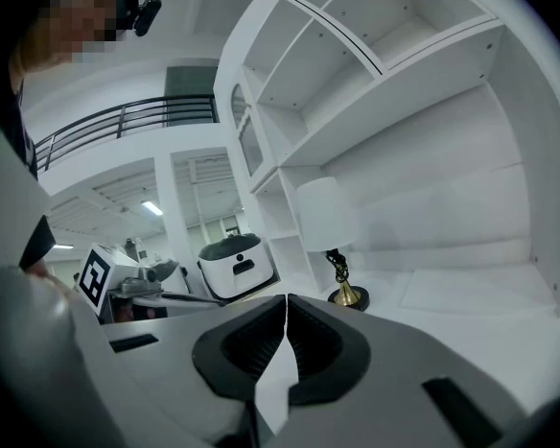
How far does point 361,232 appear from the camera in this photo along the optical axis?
22.50 inches

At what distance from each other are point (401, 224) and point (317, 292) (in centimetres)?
39.4

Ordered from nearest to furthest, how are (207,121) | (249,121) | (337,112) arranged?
(337,112) < (249,121) < (207,121)

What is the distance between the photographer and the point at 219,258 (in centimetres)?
99.1

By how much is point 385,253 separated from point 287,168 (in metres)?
0.496

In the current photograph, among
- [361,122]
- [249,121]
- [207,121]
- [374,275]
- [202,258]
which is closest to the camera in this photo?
[361,122]

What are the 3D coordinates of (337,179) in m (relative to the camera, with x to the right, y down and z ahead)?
(0.254, -0.197, 0.604)

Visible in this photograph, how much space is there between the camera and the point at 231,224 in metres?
3.349

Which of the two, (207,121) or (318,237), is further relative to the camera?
(207,121)

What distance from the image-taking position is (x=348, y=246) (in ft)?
2.086

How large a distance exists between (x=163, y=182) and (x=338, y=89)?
2.000 meters

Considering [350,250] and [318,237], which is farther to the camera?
[350,250]

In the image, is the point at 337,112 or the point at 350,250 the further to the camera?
the point at 350,250

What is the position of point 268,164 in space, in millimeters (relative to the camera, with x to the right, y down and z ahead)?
(-43, -225, 525)

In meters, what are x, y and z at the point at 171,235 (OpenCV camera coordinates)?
(-1.250, 0.138, 1.466)

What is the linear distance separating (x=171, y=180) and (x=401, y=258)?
2231 millimetres

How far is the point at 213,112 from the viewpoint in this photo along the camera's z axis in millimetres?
2079

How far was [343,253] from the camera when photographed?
0.606 m

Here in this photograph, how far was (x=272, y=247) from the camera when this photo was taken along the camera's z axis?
74.3cm

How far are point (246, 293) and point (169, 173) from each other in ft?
5.659

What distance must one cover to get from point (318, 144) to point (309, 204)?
207 millimetres

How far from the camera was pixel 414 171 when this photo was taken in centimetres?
33.6

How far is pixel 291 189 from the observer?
514 mm
